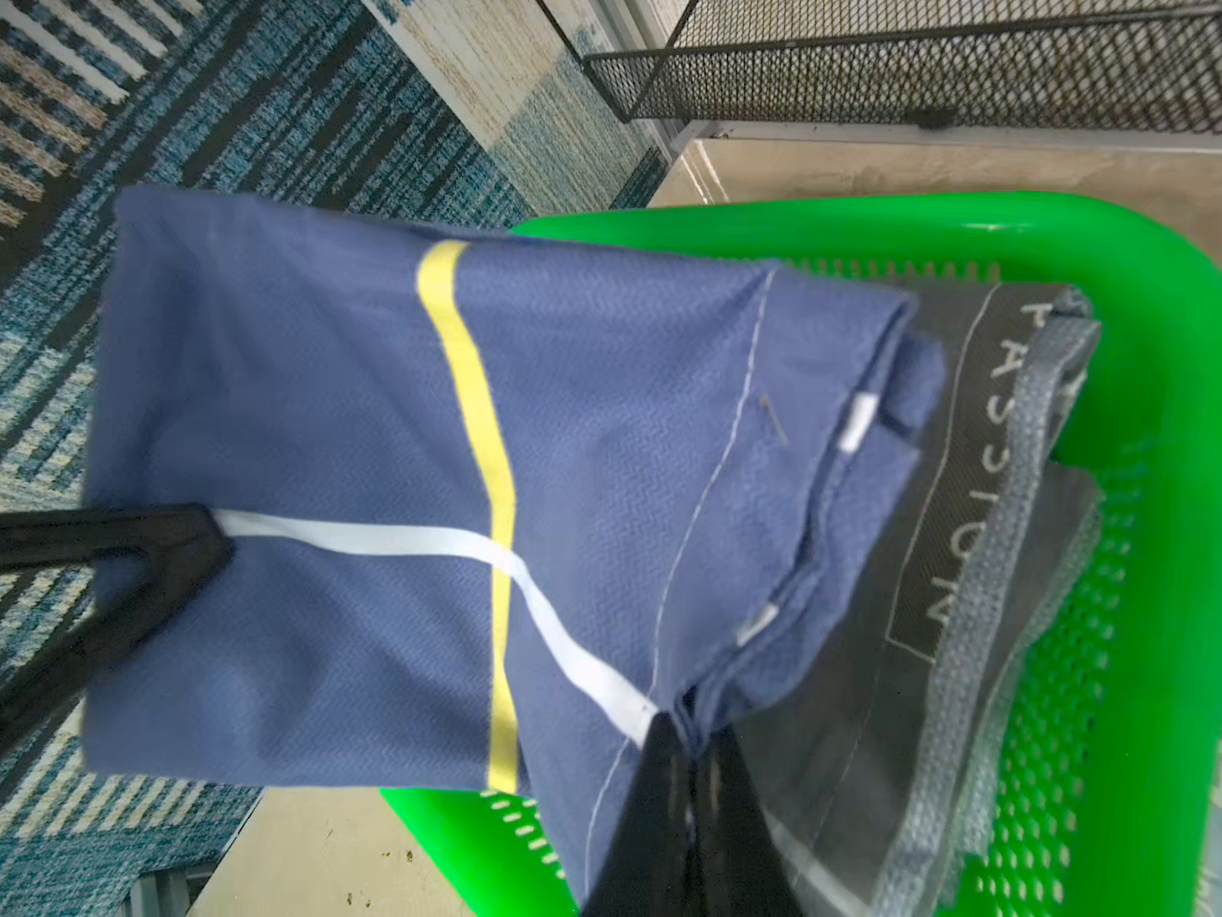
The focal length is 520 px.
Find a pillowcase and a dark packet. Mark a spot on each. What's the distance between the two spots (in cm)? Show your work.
Pillowcase: at (344, 477), depth ≈ 14.1 cm
Dark packet: at (942, 508), depth ≈ 14.8 cm
Difference in the image plane ≈ 16.7 cm
Depth difference = 14.8 − 14.1 = 0.7 cm
Distance = √(difference in the image plane² + depth difference²) = √(16.7² + 0.7²) = 16.7 cm
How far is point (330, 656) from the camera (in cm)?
13.8
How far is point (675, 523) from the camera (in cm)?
10.9
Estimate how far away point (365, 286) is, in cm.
12.4
